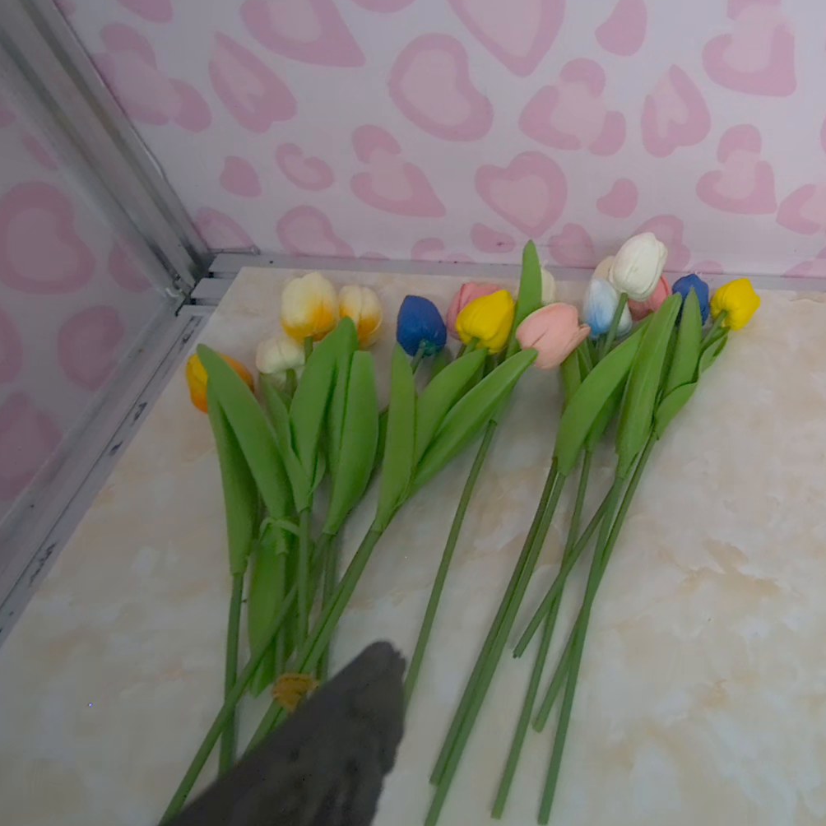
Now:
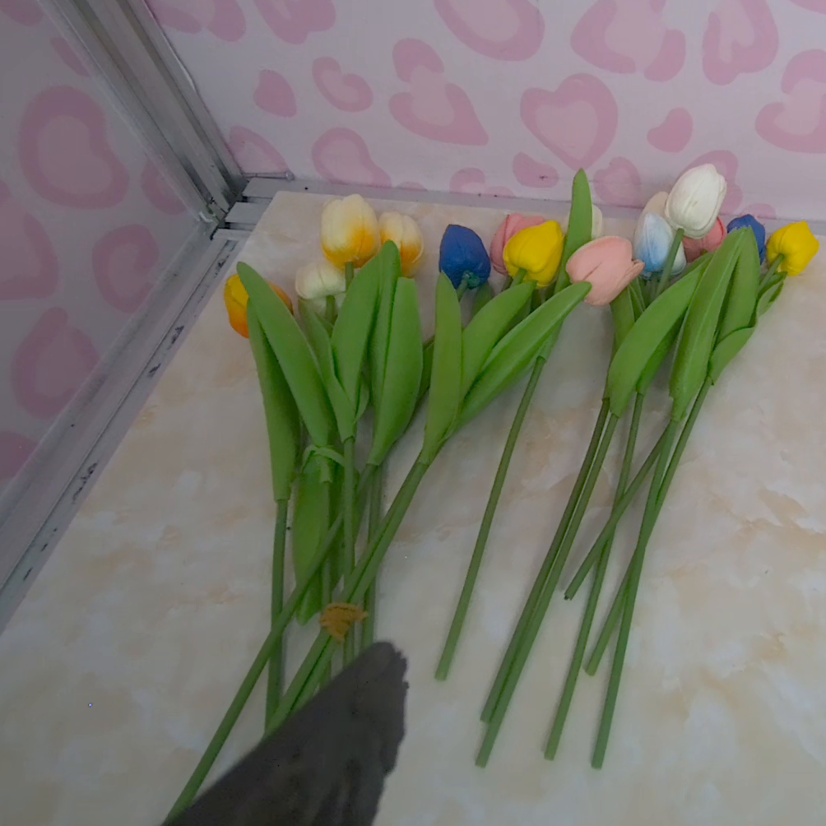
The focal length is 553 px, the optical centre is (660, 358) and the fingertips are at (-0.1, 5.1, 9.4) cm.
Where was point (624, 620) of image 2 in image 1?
[571, 675]
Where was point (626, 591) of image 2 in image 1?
[573, 646]
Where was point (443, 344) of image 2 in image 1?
[398, 412]
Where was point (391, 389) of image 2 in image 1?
[347, 458]
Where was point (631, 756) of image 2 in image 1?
[576, 811]
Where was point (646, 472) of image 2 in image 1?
[593, 527]
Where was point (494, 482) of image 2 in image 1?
[446, 545]
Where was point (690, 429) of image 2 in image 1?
[636, 483]
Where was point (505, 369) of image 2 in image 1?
[457, 434]
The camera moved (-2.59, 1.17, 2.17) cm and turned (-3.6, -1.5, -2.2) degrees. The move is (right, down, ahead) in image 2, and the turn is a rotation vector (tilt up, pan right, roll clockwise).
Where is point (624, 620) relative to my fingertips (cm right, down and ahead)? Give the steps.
Match in image 1: (571, 675)
Lens distortion: small
With the camera's turn undone = (571, 675) rotated by (3.6, 1.5, 2.2) degrees = (577, 626)
Disparity in x = 577 − 624 = -47 px
Pixels from centre = 577 − 660 = -83 px
Depth = (focal length × move right − pixels from centre × move ahead) / disparity = (553 × (-2.59) − (-83) × 2.17) / (-47) = (-1432.27 − (-180.11)) / (-47) = -1252.16 / (-47) = 26.6 cm
Right of the camera ≈ -1.7 cm
Down from the camera ≈ 11.8 cm
Offset = (right, down, depth) − fingertips = (-1.7, 11.8, 26.6) − (-0.1, 5.1, 9.4) = (-1.6, 6.7, 17.2) cm
Is that point where the fingertips would close? no
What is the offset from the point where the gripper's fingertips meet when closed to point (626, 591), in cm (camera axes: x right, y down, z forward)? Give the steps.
Match in image 1: (573, 646)
Lens distortion: small
With the camera's turn undone = (573, 646) rotated by (3.6, 1.5, 2.2) degrees = (580, 599)
Disparity in x = 580 − 626 = -46 px
Pixels from centre = 580 − 660 = -80 px
Depth = (focal length × move right − pixels from centre × move ahead) / disparity = (553 × (-2.59) − (-80) × 2.17) / (-46) = (-1432.27 − (-173.6)) / (-46) = -1258.67 / (-46) = 27.4 cm
Right of the camera ≈ -1.7 cm
Down from the camera ≈ 10.8 cm
Offset = (right, down, depth) − fingertips = (-1.7, 10.8, 27.4) − (-0.1, 5.1, 9.4) = (-1.6, 5.7, 18.0) cm
Is that point where the fingertips would close? no
